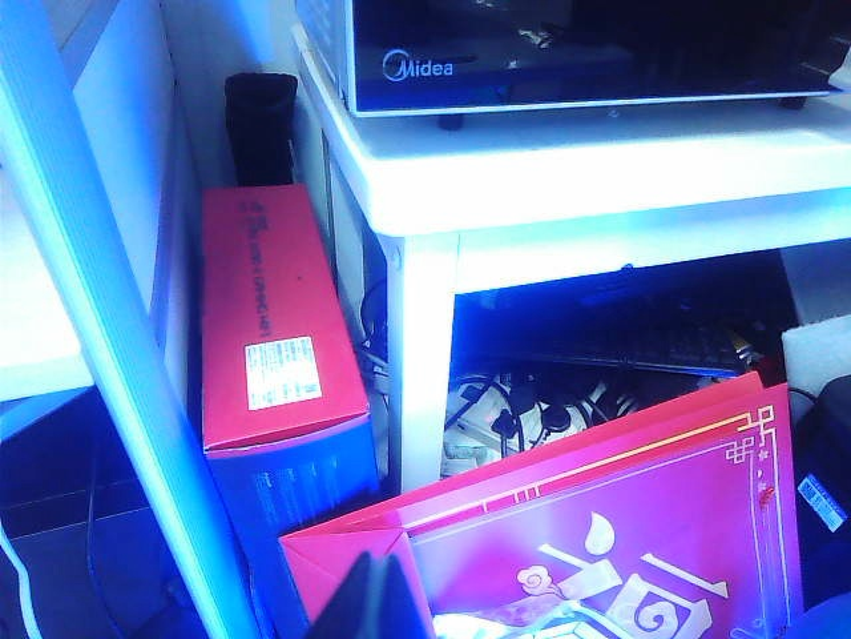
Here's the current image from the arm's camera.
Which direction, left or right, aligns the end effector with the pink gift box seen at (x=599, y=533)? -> right
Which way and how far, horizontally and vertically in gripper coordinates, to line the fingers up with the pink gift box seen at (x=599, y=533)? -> right: 13.5 centimetres, down: 29.9 centimetres
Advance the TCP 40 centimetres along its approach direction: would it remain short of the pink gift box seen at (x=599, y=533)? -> no
